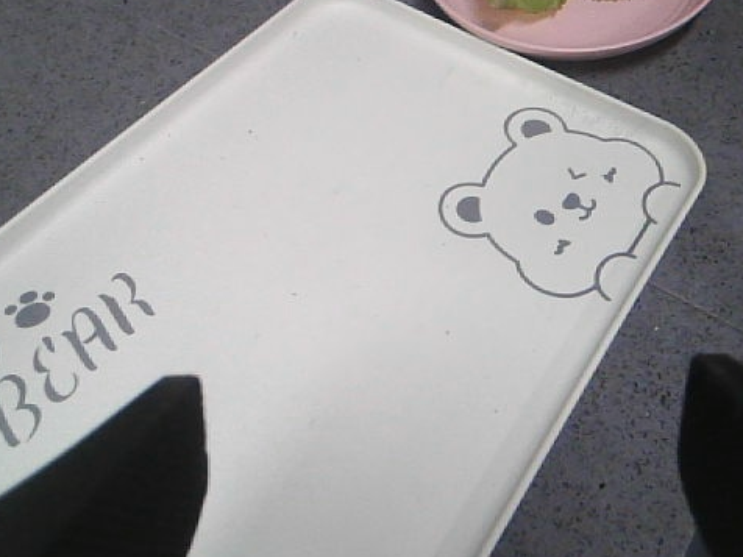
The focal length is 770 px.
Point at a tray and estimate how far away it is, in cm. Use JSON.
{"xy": [380, 227], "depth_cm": 38.8}
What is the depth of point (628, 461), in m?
0.33
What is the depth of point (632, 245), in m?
0.39
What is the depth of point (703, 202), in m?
0.41
